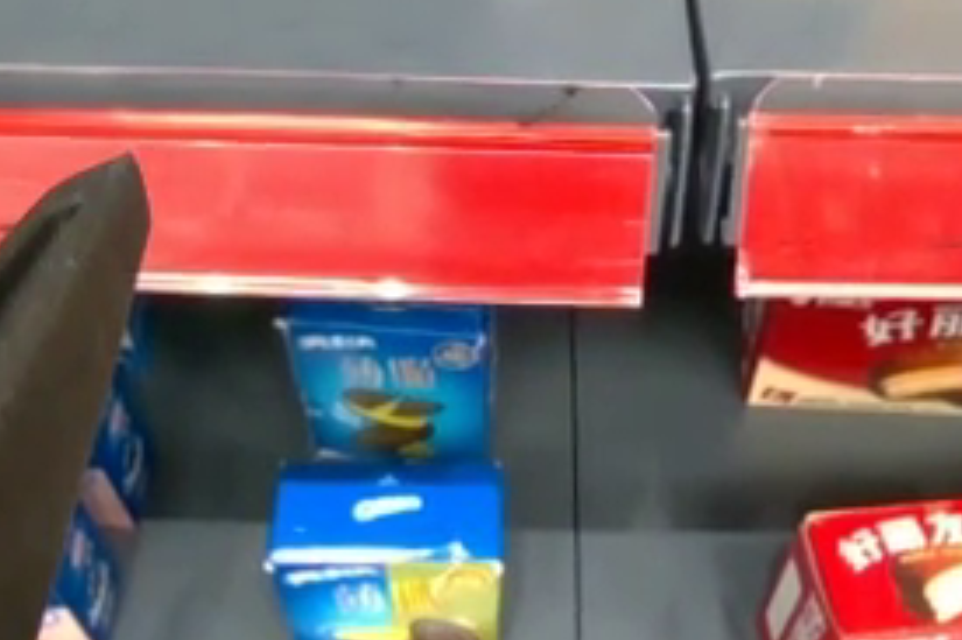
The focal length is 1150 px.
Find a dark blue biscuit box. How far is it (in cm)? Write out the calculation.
Position in the image: (390, 358)
Edge pixels: (299, 381), (491, 381)
Size in the image = 491 - 299 = 192 px
Actual size ~ 9.3 cm
Distance from the camera = focal length * actual size / size in the image = 1150 * 9.3 / 192 = 55.7 cm
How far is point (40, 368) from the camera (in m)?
0.094
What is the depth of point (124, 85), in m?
0.237
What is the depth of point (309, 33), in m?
0.244
